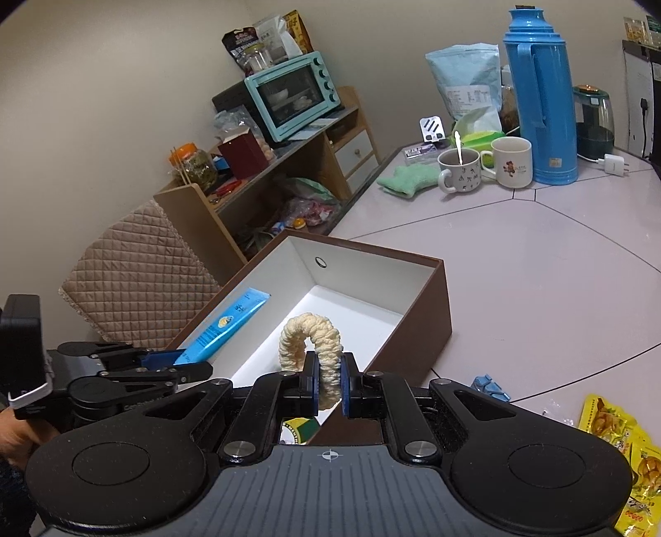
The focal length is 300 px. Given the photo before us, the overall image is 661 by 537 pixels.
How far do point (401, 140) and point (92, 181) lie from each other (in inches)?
52.14

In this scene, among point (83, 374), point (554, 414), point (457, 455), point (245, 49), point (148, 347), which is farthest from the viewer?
point (245, 49)

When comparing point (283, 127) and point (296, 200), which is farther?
point (296, 200)

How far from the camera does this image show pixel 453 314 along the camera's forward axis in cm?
37.8

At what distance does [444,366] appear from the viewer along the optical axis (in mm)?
332

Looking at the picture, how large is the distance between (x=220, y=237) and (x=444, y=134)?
2.366 ft

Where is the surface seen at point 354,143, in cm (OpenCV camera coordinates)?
(11.1, -65.4, 129.9)

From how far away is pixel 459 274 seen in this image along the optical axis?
1.376 feet

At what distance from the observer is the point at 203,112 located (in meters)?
1.090

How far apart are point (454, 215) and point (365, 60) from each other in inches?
39.92

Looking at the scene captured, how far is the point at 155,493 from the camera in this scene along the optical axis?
39mm

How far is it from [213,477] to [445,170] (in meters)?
0.587

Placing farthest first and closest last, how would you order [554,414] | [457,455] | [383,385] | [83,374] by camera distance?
[554,414] > [83,374] > [383,385] > [457,455]

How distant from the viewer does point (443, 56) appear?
56.0cm

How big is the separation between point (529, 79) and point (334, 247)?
0.454 metres

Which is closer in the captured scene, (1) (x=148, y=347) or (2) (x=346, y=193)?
(1) (x=148, y=347)

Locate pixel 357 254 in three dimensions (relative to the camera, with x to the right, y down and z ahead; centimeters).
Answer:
(3.4, -3.8, 36.8)

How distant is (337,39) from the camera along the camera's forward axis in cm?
103.3

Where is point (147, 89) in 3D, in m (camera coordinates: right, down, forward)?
(-0.726, -0.785, 0.878)

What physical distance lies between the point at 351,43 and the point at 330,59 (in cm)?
14.1

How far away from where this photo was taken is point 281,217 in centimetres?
125.3

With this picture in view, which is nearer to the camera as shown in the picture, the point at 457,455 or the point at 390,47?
the point at 457,455

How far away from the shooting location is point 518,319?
33.1cm
